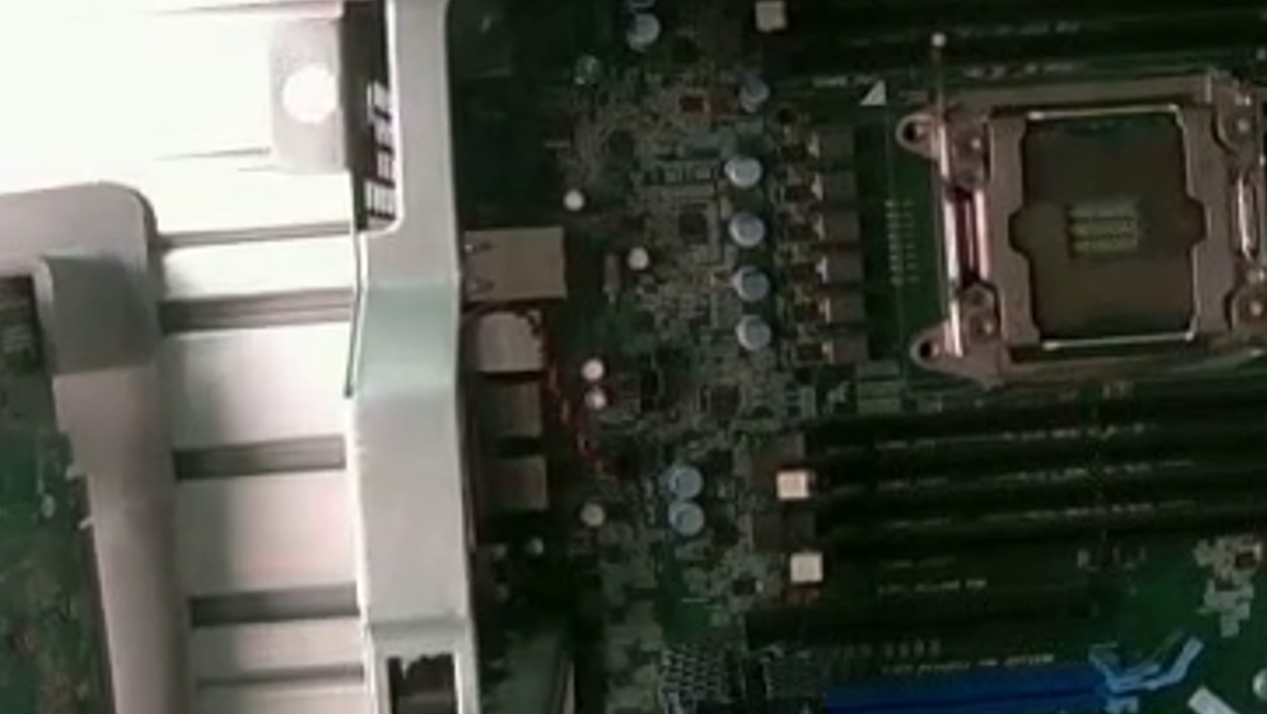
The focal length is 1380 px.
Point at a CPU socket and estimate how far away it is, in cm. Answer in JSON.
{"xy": [1104, 232], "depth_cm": 35.2}
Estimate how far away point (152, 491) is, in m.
0.366
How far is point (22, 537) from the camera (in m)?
0.314
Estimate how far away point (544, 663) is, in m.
0.306
